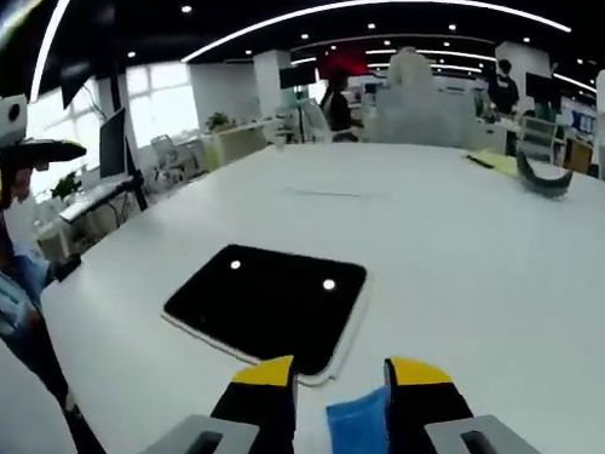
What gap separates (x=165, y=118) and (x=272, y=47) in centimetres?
308.3

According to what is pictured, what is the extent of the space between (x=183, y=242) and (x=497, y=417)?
0.520 meters

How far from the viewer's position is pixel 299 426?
0.488 feet

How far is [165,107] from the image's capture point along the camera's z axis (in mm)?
4394

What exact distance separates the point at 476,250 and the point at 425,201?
0.580 ft

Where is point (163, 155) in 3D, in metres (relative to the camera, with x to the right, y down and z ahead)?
(-2.339, -1.221, 3.738)

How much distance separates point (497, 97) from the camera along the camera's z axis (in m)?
2.588

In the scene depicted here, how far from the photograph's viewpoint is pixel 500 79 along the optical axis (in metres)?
2.450

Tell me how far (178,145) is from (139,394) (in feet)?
15.034

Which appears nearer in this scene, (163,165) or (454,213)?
(454,213)

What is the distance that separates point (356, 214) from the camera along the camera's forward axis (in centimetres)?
44.2

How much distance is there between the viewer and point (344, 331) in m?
0.222

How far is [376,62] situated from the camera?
576.7 centimetres

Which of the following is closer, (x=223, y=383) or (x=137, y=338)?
(x=223, y=383)

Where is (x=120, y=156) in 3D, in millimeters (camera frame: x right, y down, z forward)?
(-623, -248, 685)

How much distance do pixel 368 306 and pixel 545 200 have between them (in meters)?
0.547

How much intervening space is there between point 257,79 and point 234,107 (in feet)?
3.061

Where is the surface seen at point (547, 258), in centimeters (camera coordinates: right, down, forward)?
(35.3, 3.8, 24.2)

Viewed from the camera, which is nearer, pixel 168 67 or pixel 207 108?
pixel 168 67

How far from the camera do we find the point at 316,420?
15.1cm

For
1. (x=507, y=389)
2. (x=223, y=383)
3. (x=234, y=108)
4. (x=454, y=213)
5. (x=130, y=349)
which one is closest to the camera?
(x=507, y=389)

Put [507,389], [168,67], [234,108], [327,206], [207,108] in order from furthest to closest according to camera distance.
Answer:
1. [234,108]
2. [207,108]
3. [168,67]
4. [327,206]
5. [507,389]

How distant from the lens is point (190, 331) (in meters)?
0.249
